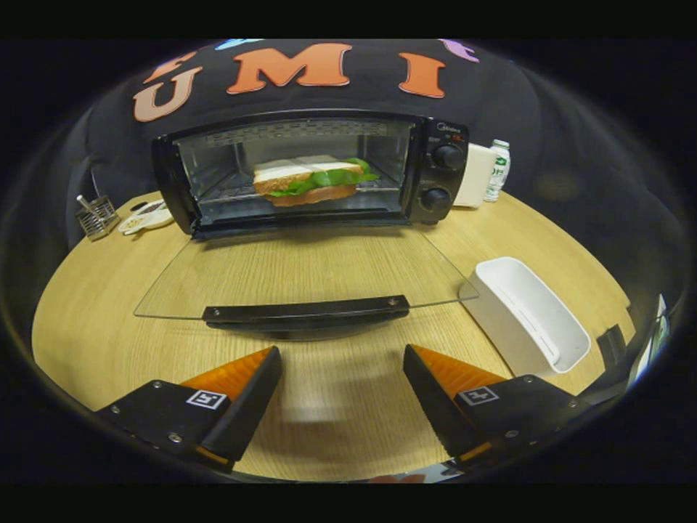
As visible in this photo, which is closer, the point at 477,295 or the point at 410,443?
the point at 410,443

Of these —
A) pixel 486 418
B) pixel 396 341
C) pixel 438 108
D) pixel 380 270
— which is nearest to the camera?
pixel 486 418

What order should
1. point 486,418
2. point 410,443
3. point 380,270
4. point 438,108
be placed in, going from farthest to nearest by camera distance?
point 438,108, point 380,270, point 410,443, point 486,418

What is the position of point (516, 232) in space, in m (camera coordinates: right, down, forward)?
(0.312, -0.066, 0.359)

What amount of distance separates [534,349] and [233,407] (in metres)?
0.200

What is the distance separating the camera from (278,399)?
14.6 cm

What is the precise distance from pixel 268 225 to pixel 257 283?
9.2 cm

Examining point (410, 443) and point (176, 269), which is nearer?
point (410, 443)

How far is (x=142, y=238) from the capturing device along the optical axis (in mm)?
306

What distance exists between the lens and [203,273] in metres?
0.249

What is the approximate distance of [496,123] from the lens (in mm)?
578

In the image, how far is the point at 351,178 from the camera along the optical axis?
244 mm

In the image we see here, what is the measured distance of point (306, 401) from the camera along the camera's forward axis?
0.147m

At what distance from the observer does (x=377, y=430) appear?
12.8 centimetres

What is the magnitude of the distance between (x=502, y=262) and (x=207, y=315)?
0.275 metres

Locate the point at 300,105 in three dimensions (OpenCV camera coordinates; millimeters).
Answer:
(-130, -508, 522)

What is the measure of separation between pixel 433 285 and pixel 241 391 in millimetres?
221

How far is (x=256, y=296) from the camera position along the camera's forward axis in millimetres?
229

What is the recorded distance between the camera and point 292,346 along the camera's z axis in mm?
187

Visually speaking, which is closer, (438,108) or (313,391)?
(313,391)

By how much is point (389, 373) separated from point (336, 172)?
22.6 cm

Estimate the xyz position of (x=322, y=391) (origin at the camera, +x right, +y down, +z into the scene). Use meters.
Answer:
(-0.019, 0.114, 0.155)

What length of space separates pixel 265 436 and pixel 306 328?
4.14 inches
